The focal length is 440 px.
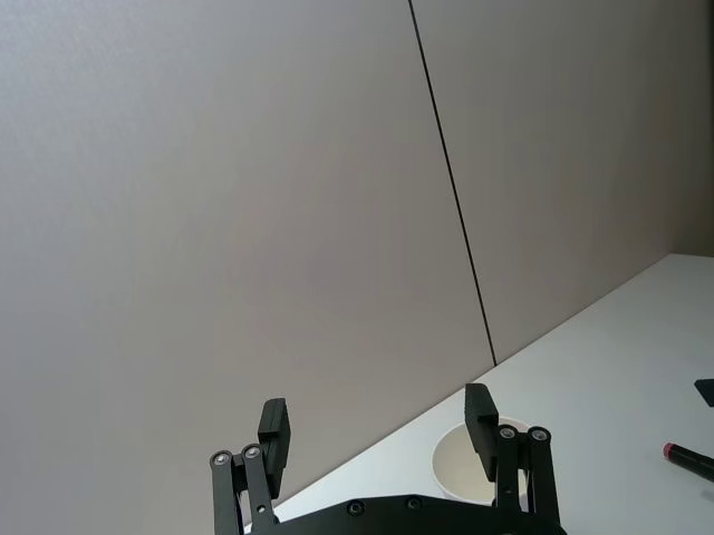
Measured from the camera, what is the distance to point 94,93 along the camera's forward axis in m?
0.367

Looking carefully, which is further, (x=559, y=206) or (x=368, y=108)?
(x=559, y=206)

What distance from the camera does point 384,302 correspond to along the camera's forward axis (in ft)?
1.733

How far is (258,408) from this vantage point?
47.1 cm

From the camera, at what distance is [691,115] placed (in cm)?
73.7

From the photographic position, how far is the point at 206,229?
0.424m

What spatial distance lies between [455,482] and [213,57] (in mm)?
427

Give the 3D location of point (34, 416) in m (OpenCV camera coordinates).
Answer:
(-0.277, 0.133, 0.372)

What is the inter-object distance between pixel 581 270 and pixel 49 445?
0.702m

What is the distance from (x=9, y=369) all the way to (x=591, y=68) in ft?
2.521

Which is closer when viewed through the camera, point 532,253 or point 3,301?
point 3,301

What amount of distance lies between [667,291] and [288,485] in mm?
622

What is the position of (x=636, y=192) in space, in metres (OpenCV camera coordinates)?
(0.453, -0.112, 0.710)

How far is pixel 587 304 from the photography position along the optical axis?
69.7 cm

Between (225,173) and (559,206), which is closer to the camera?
(225,173)

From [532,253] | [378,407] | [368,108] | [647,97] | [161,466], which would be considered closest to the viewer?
[161,466]

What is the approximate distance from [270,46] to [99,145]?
0.185 metres

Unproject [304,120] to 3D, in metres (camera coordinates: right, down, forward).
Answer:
(-0.057, -0.145, 0.455)

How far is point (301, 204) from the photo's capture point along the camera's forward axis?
466mm

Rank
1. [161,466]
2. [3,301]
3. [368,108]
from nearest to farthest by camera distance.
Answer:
[3,301]
[161,466]
[368,108]

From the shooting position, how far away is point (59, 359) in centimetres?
37.7

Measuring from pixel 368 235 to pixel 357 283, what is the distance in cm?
5.7

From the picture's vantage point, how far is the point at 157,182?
0.398 meters
